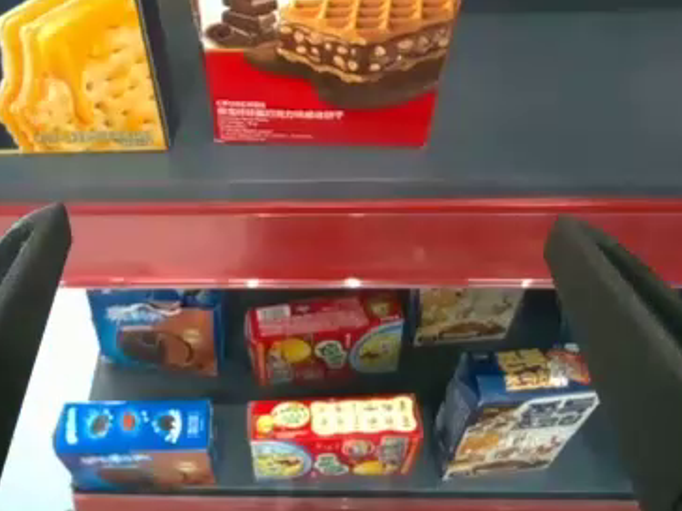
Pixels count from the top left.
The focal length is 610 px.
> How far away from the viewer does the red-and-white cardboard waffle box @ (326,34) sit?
around 21.7 centimeters
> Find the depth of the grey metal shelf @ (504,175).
around 24.2 centimeters
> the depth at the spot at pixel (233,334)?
around 59.8 centimeters
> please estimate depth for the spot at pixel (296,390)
around 57.8 centimeters
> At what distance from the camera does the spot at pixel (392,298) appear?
around 55.0 centimeters
